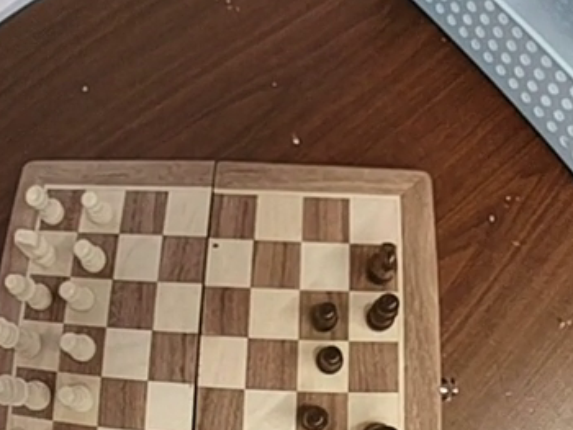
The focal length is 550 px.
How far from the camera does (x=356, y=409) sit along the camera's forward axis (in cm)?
30.2

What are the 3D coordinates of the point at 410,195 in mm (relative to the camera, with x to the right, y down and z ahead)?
(80, -13, 353)

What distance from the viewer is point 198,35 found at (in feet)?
1.44

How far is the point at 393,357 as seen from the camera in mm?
313

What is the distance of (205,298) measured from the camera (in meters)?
0.33

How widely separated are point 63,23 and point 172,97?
14.5cm

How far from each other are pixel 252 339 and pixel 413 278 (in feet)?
0.34

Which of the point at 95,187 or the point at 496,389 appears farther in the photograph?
the point at 95,187

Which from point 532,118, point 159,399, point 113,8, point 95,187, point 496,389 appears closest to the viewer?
point 159,399

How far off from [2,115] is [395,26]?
0.34m

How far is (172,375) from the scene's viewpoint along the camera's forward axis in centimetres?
31.0

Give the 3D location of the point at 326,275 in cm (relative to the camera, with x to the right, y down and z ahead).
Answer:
(2.4, 3.7, 33.3)

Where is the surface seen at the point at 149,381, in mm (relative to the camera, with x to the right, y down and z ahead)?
(-81, 98, 309)

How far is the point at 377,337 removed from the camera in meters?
0.32

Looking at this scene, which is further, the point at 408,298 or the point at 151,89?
the point at 151,89

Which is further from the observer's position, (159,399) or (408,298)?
(408,298)

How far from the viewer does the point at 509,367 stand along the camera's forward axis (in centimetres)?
33.1

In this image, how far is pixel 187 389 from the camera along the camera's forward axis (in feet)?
1.01

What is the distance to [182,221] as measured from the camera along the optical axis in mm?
348

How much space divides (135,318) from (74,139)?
16.1cm

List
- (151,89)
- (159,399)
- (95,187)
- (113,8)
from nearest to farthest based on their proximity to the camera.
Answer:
1. (159,399)
2. (95,187)
3. (151,89)
4. (113,8)

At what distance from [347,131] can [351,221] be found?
8.5 cm

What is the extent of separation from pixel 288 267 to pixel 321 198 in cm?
5.0
